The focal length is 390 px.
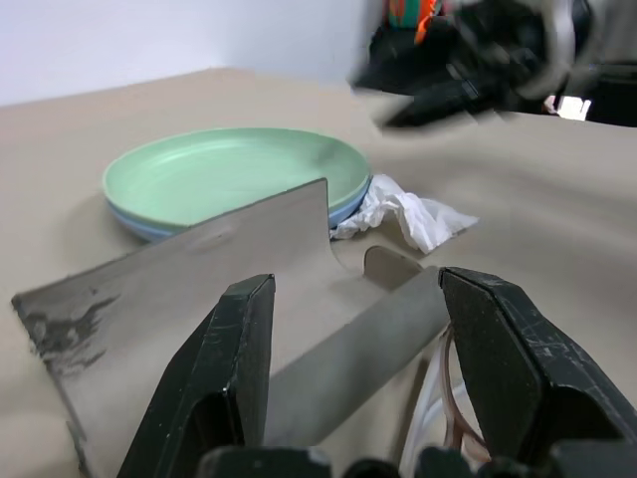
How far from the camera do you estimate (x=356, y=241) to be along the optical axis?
0.856ft

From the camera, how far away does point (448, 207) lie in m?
0.273

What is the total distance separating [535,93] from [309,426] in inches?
8.91

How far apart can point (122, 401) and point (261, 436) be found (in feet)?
0.347

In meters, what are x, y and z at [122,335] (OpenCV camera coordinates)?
(-0.080, 0.039, 0.159)

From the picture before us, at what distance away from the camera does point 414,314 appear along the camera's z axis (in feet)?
0.541

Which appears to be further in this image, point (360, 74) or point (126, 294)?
point (360, 74)

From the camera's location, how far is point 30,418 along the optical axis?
159 millimetres

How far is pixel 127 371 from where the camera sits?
0.164m

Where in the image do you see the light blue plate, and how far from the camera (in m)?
(343, 208), 0.252 m

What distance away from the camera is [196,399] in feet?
0.198

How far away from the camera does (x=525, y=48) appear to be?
0.229 m

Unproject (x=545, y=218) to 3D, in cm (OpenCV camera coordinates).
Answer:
(17.8, -1.7, 30.5)

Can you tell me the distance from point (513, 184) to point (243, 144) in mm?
264

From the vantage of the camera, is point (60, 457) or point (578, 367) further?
point (60, 457)

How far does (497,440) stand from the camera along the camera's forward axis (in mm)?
73

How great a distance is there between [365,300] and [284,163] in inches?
7.68

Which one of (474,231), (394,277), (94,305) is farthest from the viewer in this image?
(474,231)
